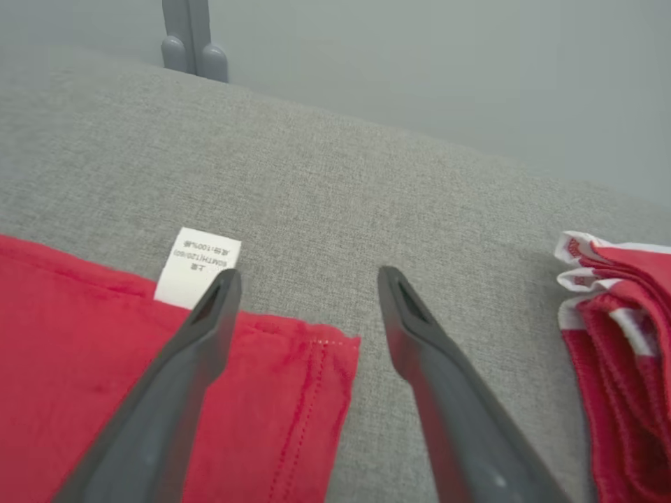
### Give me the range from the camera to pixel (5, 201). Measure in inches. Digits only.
5.8

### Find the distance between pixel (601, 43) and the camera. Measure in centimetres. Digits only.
43.5

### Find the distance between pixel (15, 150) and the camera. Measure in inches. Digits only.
6.5

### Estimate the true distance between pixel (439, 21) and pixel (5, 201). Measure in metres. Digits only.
0.487

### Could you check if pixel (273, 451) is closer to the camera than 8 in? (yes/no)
yes

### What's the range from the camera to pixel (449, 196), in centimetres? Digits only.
22.8

